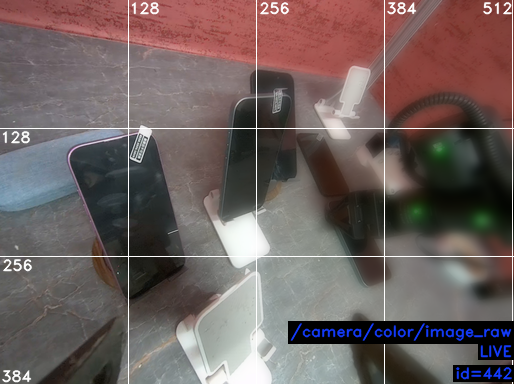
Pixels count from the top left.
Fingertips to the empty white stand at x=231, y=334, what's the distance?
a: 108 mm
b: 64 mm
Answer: a
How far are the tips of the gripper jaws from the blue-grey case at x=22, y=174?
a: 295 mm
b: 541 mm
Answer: a
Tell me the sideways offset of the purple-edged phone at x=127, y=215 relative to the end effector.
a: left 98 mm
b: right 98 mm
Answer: a
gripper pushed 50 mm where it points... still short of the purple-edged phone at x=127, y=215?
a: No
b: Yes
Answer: b
